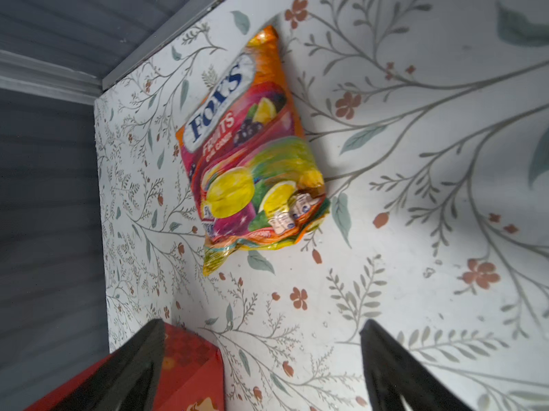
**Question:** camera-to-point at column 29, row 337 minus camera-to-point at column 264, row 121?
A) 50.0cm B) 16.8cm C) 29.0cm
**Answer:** C)

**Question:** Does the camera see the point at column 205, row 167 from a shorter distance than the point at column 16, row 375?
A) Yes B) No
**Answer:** A)

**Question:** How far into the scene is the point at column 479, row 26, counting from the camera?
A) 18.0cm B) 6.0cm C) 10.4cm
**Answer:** C)

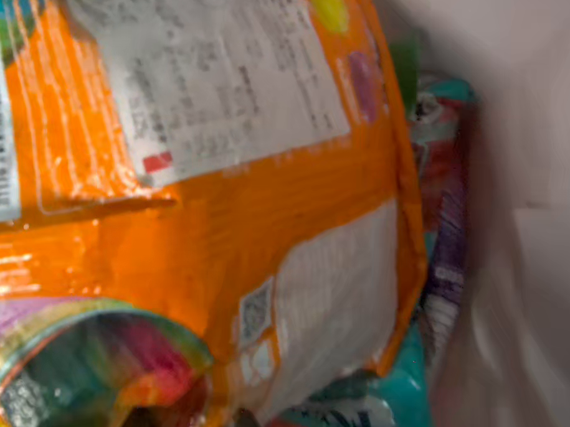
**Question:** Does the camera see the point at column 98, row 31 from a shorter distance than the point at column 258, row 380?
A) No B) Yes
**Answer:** B)

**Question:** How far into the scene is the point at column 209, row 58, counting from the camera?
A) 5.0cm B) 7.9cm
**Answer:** B)

